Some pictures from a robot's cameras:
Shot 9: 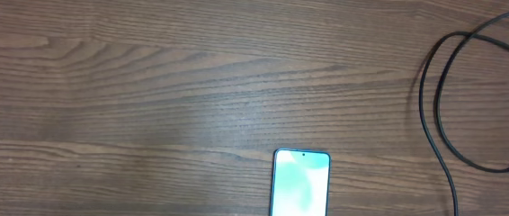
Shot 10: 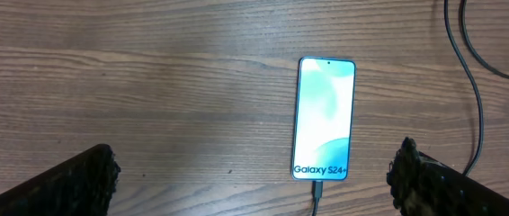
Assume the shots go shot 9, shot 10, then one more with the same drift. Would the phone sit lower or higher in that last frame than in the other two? Higher.
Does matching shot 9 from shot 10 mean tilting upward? Yes.
